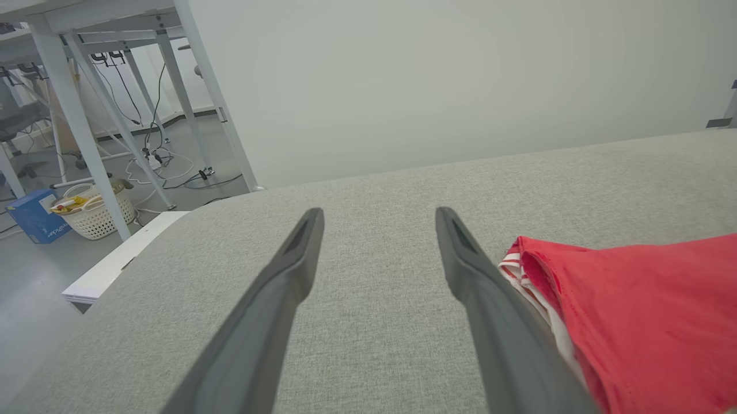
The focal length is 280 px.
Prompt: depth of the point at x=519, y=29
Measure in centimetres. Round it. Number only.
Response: 54

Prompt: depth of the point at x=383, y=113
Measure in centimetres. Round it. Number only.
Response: 64

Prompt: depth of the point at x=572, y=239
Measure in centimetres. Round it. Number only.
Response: 26

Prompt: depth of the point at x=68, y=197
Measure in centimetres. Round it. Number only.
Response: 117

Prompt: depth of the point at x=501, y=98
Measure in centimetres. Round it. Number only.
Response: 61

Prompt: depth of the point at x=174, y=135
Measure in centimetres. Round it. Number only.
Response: 241

